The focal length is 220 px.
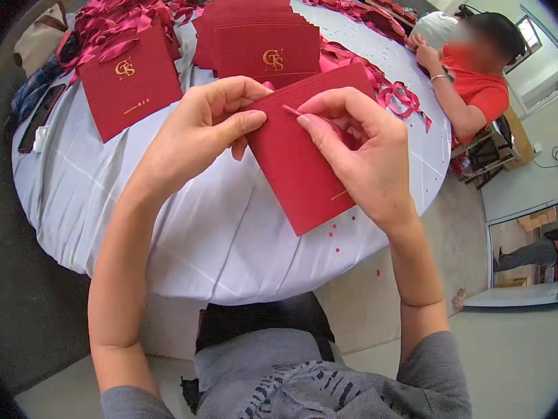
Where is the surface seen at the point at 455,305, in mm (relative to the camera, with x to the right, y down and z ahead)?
(1519, 828, 1247)

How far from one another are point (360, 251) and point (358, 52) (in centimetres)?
48.6

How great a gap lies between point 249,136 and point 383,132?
0.374ft

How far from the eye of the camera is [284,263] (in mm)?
240

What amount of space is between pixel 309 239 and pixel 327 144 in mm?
134

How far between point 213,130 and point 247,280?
16.0cm

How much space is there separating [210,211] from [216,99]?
13.1 centimetres

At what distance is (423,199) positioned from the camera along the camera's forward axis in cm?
32.5

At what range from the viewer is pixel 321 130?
5.88 inches

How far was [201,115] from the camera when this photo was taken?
0.14 m

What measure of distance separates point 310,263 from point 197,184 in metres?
0.16

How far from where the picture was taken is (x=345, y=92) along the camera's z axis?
0.13m

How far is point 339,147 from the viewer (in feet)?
0.48

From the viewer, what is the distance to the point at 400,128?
11.8 cm

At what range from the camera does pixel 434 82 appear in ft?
1.45

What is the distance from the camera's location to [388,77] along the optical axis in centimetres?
42.3

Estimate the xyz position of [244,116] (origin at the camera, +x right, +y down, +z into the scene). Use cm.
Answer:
(-2.8, -7.4, 15.9)

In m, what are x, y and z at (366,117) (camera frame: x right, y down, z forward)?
(0.058, -0.062, 0.126)
